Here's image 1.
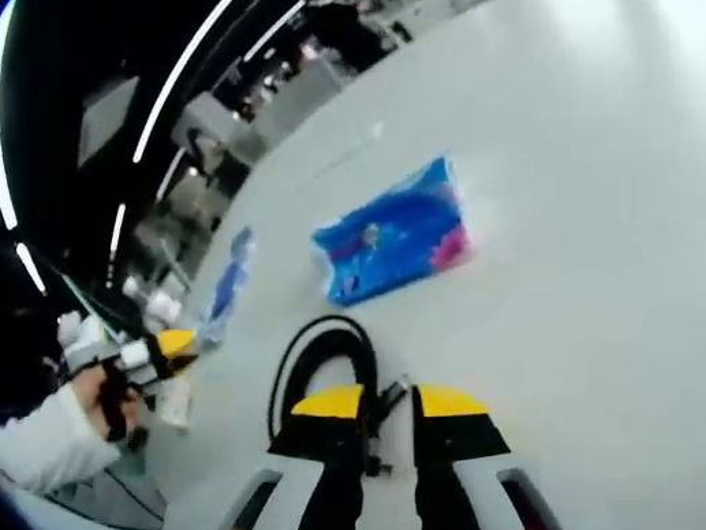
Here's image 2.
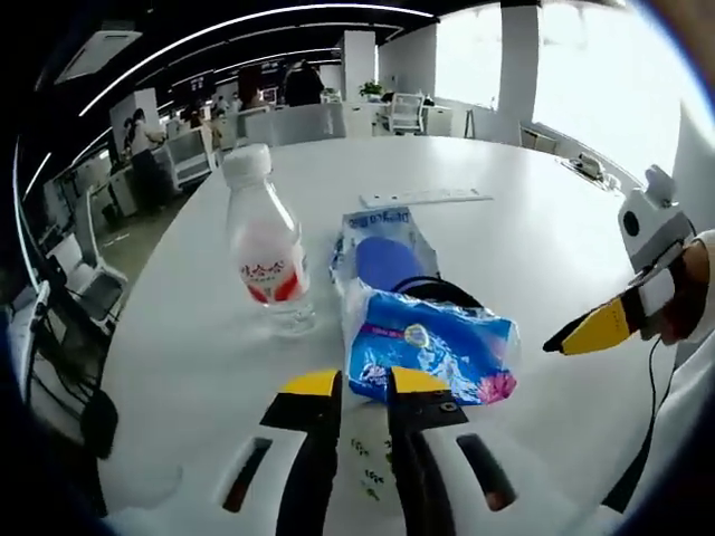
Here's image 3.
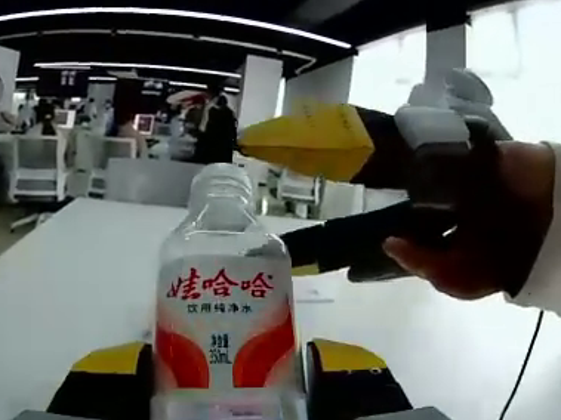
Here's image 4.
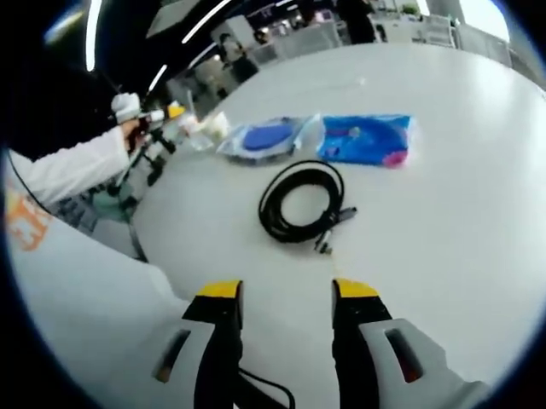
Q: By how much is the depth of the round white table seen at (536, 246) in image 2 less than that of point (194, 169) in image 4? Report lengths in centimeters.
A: 11.7
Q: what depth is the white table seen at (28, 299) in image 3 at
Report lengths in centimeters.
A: 38.7
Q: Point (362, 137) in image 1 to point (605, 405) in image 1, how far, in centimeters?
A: 44.8
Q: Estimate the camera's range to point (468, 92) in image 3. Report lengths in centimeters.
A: 17.0
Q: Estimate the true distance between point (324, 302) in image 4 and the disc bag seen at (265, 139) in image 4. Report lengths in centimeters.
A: 28.0
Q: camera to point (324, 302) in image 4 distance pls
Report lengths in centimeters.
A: 14.3
